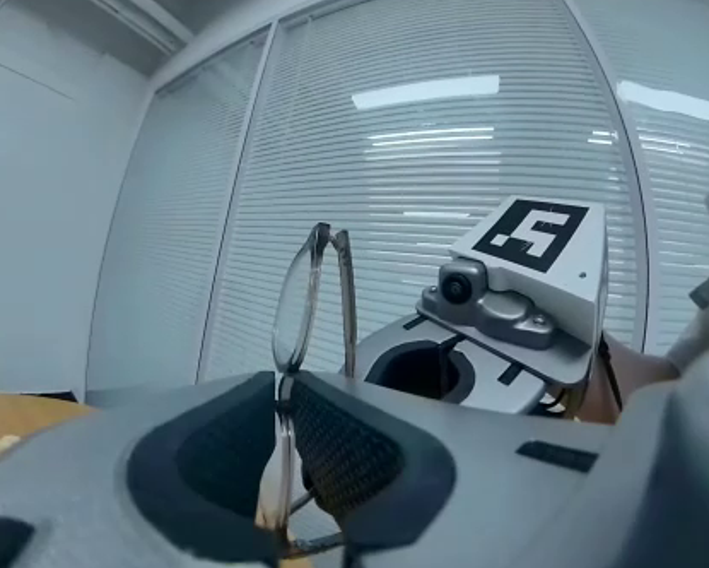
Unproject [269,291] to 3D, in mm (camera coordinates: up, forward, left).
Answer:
(-25, 697, 236)

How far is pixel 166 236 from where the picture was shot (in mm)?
866

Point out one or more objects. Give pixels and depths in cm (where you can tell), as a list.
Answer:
- glasses (303, 300)
- blinds (450, 103): 58.5 cm

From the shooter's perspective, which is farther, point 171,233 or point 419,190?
point 171,233

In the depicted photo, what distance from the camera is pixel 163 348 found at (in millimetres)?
806

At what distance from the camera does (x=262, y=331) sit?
0.69 m

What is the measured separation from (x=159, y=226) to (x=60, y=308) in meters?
1.07

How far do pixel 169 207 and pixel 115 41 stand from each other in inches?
69.37

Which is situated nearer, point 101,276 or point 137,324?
point 137,324

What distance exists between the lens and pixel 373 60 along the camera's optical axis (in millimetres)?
662

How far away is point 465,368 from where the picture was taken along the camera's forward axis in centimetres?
12.6

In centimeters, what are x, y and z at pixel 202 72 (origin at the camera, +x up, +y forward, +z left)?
(116.9, 96.1, 77.7)

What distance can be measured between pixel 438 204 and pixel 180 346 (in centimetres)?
91.6

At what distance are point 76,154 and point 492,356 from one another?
7.052 ft

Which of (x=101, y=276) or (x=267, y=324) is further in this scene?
(x=101, y=276)

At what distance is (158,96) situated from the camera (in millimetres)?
1132

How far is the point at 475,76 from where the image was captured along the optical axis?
56.4 centimetres

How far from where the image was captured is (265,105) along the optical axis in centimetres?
77.6
